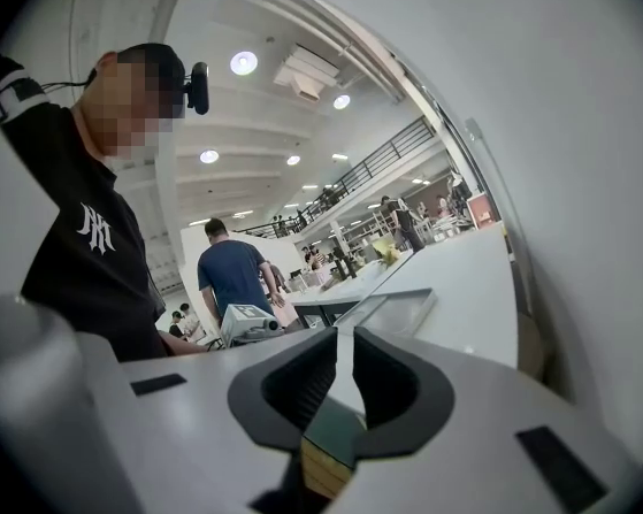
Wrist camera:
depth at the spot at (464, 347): 257 mm.
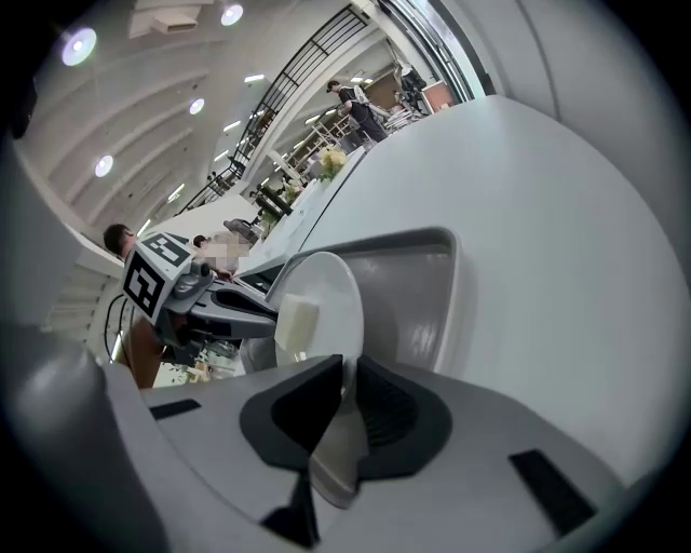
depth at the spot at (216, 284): 193 mm.
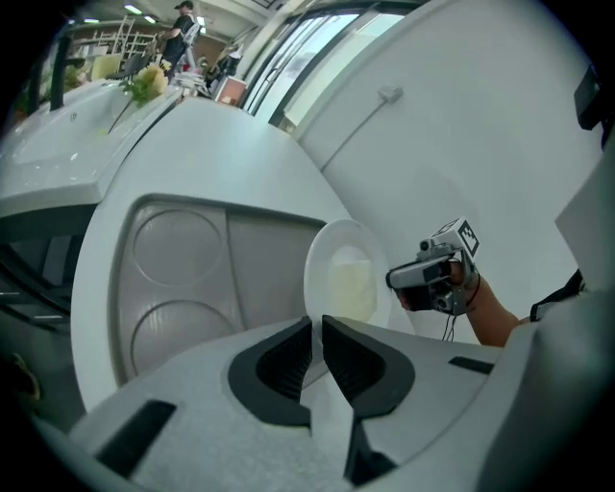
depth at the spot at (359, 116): 584 mm.
